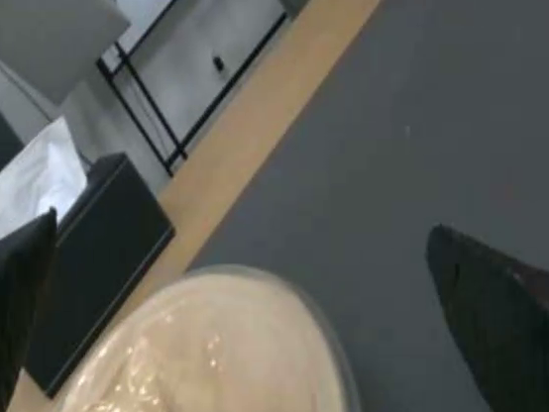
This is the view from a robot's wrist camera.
Subtracting the depth of point 447,126 from that of point 39,10 gives 46.4 inches.
The camera is separated from point 318,34 by 27.5 inches.
Measured from the camera, point 188,384 is 10.7 inches away.
The z-distance from the camera to point 31,273 is 4.1 inches.
